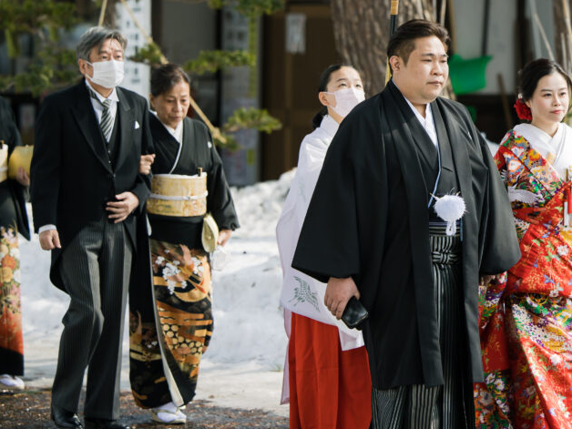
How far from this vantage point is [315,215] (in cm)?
790

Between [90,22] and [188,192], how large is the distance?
11755mm

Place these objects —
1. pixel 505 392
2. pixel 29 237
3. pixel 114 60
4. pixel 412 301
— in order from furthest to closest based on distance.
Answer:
pixel 29 237
pixel 114 60
pixel 505 392
pixel 412 301

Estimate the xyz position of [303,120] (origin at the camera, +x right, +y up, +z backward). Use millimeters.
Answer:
(207, 1095, -25979)

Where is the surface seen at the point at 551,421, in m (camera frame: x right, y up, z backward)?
(1.07, -0.83, -8.98)

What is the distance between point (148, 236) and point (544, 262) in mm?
2803

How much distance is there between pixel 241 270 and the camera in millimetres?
16284

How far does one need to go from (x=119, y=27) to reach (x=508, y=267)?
42.0 ft

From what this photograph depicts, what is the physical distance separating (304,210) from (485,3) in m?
15.0

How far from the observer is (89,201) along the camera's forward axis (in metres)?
10.9

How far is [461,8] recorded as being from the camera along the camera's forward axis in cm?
2447

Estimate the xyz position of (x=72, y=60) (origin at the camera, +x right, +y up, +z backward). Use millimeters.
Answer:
(-1930, 1390, -20103)

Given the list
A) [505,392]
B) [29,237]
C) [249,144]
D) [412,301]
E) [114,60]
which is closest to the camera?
[412,301]

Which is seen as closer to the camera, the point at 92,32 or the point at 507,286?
the point at 507,286

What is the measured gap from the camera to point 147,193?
36.8 feet

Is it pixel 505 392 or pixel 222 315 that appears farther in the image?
pixel 222 315

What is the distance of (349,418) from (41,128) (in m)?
2.32

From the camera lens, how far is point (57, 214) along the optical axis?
1096cm

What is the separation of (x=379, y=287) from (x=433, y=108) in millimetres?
777

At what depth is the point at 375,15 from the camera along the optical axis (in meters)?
18.0

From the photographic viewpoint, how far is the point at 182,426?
443 inches

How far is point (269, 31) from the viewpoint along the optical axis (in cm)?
2618

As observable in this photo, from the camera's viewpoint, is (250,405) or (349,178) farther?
(250,405)
